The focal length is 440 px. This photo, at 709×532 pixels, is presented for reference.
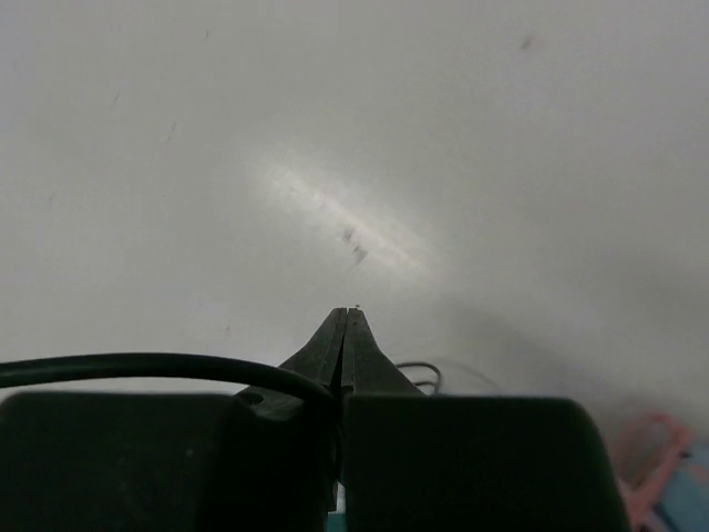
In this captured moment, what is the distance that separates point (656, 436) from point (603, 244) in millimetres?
109

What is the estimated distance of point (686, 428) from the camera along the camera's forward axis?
0.792ft

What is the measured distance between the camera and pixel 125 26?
1.162 feet

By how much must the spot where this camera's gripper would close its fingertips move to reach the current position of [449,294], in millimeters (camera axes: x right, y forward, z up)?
(61, 133, -1)

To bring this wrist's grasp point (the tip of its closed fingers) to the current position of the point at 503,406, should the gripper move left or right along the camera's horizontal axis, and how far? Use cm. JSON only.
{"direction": "right", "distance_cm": 1.7}

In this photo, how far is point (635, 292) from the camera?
25.4cm

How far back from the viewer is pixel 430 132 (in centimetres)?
28.7

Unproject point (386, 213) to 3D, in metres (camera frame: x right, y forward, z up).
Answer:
(0.015, 0.294, 0.033)

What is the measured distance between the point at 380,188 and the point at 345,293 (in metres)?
0.075

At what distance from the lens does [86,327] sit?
361 mm

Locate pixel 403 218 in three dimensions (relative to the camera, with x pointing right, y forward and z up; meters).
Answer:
(0.026, 0.291, 0.029)

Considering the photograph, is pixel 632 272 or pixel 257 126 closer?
pixel 632 272

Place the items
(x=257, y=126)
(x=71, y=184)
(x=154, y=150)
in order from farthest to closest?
1. (x=71, y=184)
2. (x=154, y=150)
3. (x=257, y=126)

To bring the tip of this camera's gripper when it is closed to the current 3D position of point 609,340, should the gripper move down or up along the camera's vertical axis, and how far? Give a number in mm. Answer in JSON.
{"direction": "down", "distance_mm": 27}

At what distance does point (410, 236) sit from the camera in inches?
11.40

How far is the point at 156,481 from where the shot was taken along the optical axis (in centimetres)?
3.0

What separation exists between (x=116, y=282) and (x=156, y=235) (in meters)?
0.054

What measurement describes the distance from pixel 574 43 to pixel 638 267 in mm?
142

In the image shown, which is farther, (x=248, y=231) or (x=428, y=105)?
(x=248, y=231)

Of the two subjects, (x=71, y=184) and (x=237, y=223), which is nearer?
(x=237, y=223)

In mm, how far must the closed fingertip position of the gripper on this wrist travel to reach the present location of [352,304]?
151

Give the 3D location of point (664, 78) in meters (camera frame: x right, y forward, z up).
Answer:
(0.175, 0.251, 0.108)

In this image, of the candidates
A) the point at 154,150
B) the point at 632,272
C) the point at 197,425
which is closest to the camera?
the point at 197,425

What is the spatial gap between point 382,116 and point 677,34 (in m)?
0.179

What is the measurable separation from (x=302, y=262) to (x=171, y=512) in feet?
0.930

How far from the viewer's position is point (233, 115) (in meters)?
0.326

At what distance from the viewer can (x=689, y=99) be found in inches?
9.75
